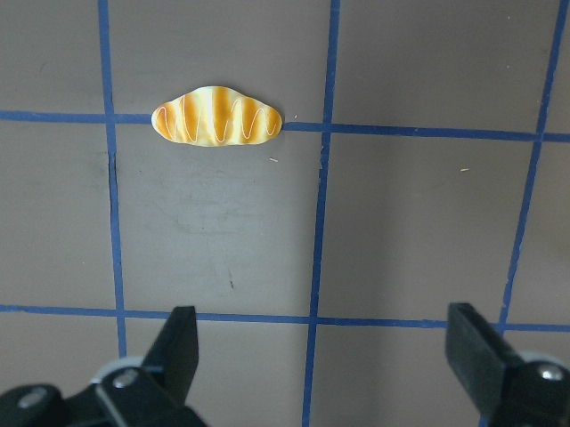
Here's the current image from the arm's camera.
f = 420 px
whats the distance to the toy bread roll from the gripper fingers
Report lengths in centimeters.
30.7
